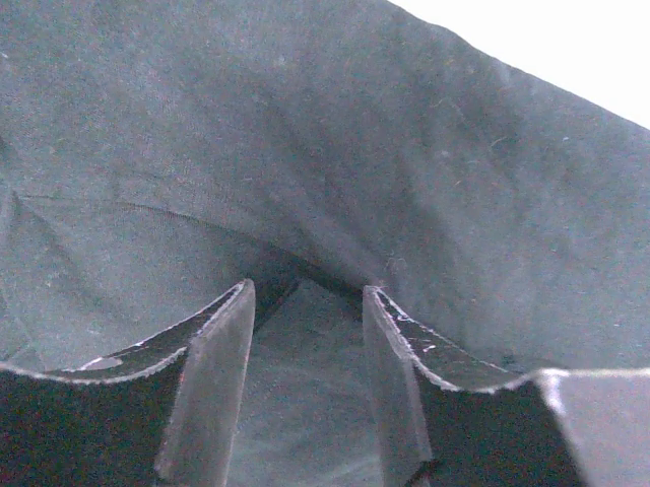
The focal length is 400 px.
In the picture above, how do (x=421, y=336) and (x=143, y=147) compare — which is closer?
(x=421, y=336)

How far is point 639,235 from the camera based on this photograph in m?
0.169

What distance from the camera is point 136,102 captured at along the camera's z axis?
0.443ft

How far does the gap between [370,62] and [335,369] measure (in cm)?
12.5

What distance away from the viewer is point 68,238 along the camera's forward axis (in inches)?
5.79

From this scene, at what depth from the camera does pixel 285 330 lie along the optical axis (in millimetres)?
167

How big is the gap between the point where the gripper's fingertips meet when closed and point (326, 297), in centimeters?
1.7

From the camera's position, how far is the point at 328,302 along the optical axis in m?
0.165

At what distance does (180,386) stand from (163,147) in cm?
9.6

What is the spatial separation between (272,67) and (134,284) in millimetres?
97

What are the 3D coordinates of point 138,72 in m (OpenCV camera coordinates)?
(-0.062, -0.058, 0.132)

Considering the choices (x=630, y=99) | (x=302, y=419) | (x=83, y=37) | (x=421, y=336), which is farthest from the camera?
(x=302, y=419)

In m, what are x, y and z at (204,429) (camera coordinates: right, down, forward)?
(-0.026, 0.041, 0.087)

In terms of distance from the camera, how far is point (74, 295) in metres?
0.153

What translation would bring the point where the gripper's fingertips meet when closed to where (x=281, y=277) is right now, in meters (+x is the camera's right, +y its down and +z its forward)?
(-0.011, -0.005, 0.010)

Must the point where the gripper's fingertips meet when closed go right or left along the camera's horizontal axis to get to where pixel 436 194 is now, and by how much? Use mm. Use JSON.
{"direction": "right", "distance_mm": 50}

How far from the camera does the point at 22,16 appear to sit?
0.408 feet

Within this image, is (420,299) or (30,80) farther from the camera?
(420,299)

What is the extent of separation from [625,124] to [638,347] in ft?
0.348

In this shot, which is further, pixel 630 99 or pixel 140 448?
pixel 630 99

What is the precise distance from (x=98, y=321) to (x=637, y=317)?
236mm

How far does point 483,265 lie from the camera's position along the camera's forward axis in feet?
0.546

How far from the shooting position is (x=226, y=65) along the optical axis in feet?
0.440

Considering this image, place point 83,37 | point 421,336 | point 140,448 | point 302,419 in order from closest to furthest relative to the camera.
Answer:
point 140,448
point 421,336
point 83,37
point 302,419

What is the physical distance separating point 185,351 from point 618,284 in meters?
0.186

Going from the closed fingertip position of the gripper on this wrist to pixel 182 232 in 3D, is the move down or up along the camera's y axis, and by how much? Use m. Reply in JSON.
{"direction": "up", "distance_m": 0.023}

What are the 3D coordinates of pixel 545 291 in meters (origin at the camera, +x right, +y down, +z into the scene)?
(0.098, 0.020, 0.173)
